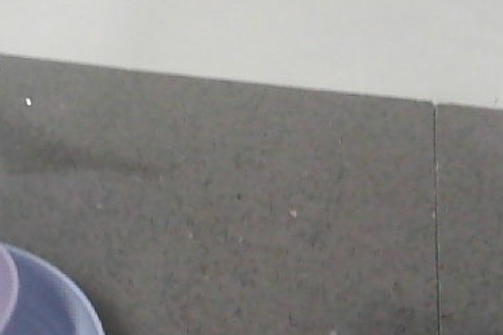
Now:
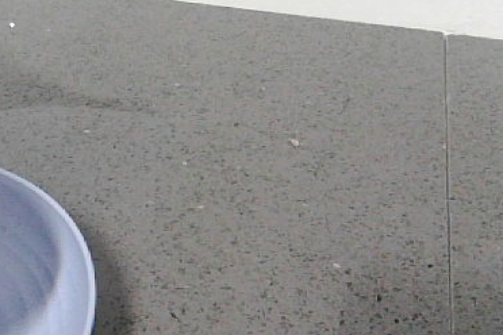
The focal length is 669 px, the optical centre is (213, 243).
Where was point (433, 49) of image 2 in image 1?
[423, 118]
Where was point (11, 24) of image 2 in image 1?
[27, 101]
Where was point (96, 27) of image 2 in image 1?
[107, 103]
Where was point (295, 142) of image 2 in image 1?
[293, 213]
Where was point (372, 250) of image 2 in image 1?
[366, 318]
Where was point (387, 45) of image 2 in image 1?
[379, 115]
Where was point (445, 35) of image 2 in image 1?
[435, 105]
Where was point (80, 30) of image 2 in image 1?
[92, 106]
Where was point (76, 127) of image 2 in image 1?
[89, 202]
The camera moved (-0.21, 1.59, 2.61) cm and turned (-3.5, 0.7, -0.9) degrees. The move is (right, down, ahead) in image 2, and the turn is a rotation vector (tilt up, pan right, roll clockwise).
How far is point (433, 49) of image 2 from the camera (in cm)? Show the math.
In image 1: (423, 118)
Lens distortion: small
With the camera's turn undone = (423, 118) rotated by (3.5, -0.7, 0.9) degrees = (419, 79)
Disparity in y = 79 - 49 = 30 px
Pixels from centre = 79 - 243 = -164 px
Depth = (focal length · move down - pixels from centre · move ahead) / disparity = (669 · 1.59 - (-164) · 2.61) / 30 = (1063.71 - (-428.04)) / 30 = 1491.75 / 30 = 49.7 cm
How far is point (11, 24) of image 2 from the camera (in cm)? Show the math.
In image 1: (27, 101)
Lens distortion: small
With the camera's turn undone = (27, 101) rotated by (3.5, -0.7, 0.9) degrees = (18, 54)
Disparity in y = 54 - 24 = 30 px
Pixels from centre = 54 - 243 = -189 px
Depth = (focal length · move down - pixels from centre · move ahead) / disparity = (669 · 1.59 - (-189) · 2.61) / 30 = (1063.71 - (-493.29)) / 30 = 1557 / 30 = 51.9 cm
